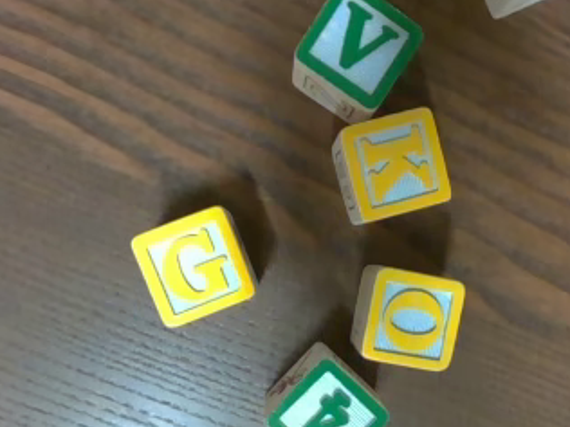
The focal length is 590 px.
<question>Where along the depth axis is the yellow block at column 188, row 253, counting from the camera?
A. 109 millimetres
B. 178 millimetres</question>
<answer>B</answer>
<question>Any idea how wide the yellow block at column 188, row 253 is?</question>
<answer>30 millimetres</answer>
